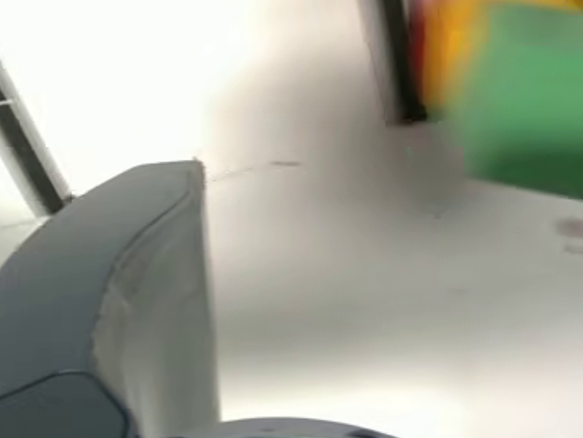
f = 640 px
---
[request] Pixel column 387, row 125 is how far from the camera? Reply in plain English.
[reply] Along the camera's viewing axis, pixel column 387, row 125 is 0.305m out.
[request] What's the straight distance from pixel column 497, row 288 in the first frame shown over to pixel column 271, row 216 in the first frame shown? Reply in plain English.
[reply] Taking depth into account, pixel column 497, row 288 in the first frame shown and pixel column 271, row 216 in the first frame shown are 0.128m apart.
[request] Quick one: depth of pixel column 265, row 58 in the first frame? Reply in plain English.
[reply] Relative to the camera, pixel column 265, row 58 in the first frame sits at a depth of 0.287m.
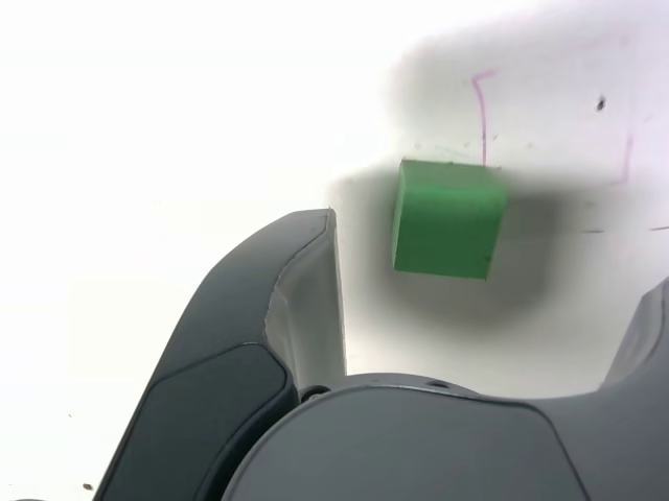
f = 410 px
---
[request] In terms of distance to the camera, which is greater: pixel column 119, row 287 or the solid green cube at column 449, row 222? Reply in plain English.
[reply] Of pixel column 119, row 287 and the solid green cube at column 449, row 222, the one sitting further away is pixel column 119, row 287.
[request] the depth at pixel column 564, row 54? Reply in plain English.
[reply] The estimated depth of pixel column 564, row 54 from the camera is 0.169m.
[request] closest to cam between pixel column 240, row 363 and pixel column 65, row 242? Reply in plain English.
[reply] Between pixel column 240, row 363 and pixel column 65, row 242, the one more in the foreground is pixel column 240, row 363.
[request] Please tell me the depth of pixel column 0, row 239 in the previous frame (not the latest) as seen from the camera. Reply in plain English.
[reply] Pixel column 0, row 239 in the previous frame (not the latest) sits 0.343m from the camera.
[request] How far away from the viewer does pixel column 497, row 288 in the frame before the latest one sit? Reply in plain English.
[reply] Seen from the camera, pixel column 497, row 288 in the frame before the latest one lies at a depth of 0.359m.
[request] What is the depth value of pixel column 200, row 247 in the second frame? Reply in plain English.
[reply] The distance from the camera to pixel column 200, row 247 in the second frame is 0.231m.
